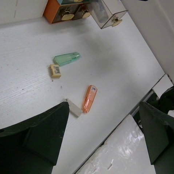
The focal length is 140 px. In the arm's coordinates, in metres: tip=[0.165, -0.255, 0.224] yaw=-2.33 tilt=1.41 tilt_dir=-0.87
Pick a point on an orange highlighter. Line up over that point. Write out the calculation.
Orange highlighter: pixel (89, 99)
Going straight down, the gripper lands at: (45, 134)
Gap right in the image ≈ 0.092 m
Gap up in the image ≈ 0.104 m
Image right, in the arm's axes = (cos(yaw), sin(yaw)) = (cos(-2.33), sin(-2.33)) = (-0.688, -0.725)
Image up, in the arm's axes = (-sin(yaw), cos(yaw)) = (0.725, -0.688)
Move = gap right · image right + gap up · image up = 0.092 · (-0.688, -0.725) + 0.104 · (0.725, -0.688) = (0.012, -0.138) m
New position = tip + move = (0.165, -0.255) + (0.012, -0.138) = (0.177, -0.393) m
Length of the move = √(0.012² + (-0.138)²) = 0.139 m
Already lined up (within 0.02 m)? 0.139 ≥ 0.02, so no
